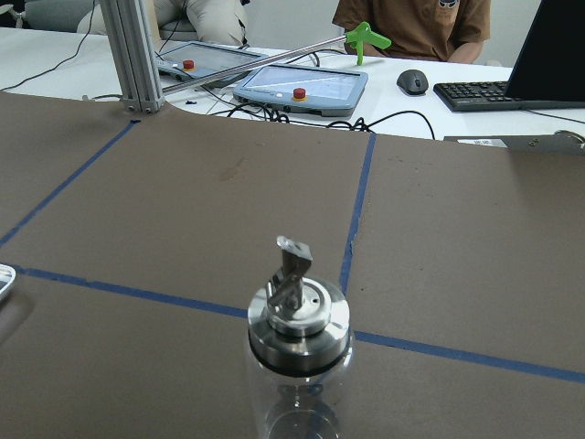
* **depth of point (48,191):** 56.8 cm
* **depth of point (39,69):** 119.6 cm
* **depth of point (511,366):** 37.1 cm
* **depth of point (371,362):** 37.3 cm
* **depth of point (132,204):** 54.7 cm
* **depth of point (273,58):** 111.7 cm
* **range to point (342,203):** 55.0 cm
